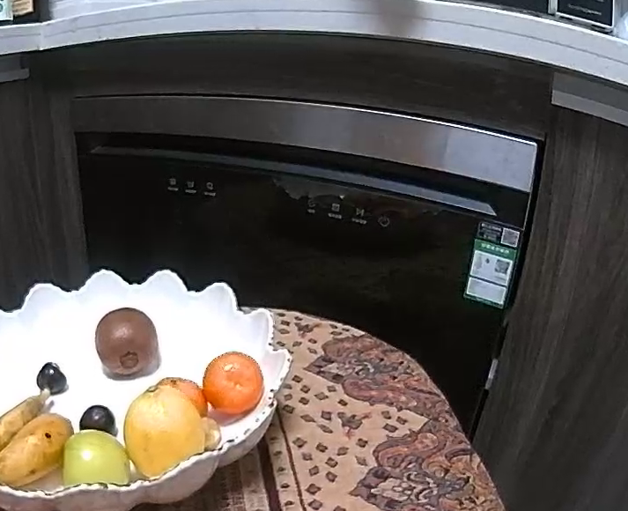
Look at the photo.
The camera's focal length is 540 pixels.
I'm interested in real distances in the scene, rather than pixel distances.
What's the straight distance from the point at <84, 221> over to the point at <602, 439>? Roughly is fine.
0.75 metres

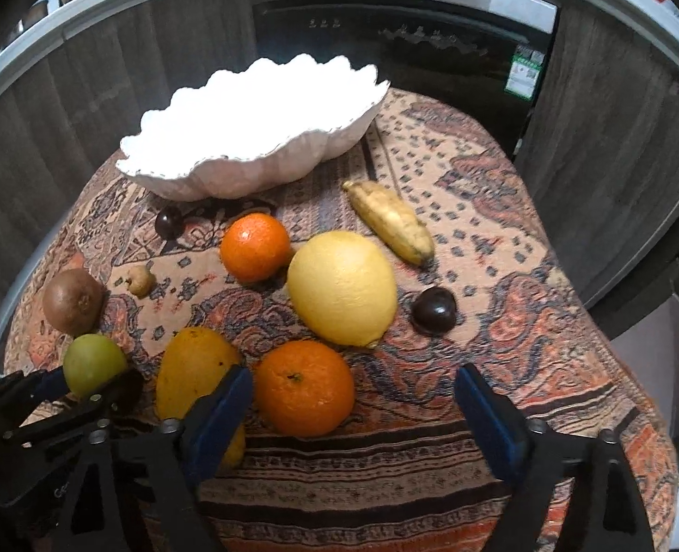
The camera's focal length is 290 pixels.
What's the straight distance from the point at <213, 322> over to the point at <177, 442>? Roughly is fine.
0.11 metres

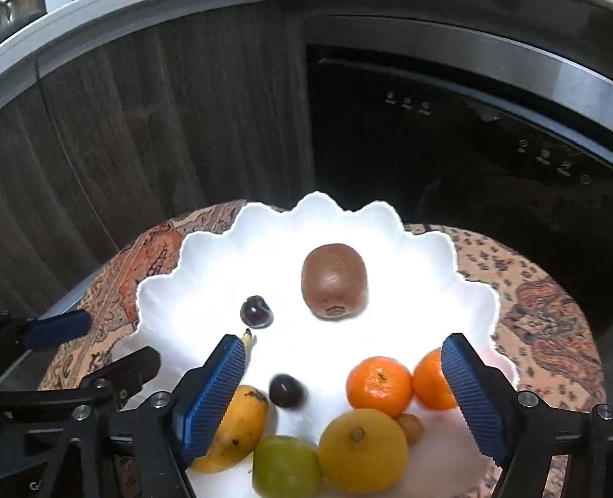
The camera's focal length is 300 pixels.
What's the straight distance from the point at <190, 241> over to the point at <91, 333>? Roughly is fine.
0.18 metres

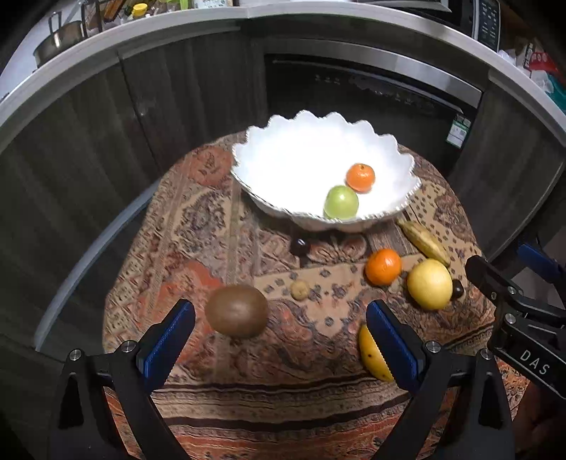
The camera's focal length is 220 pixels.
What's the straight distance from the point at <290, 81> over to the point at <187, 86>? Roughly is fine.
0.29 metres

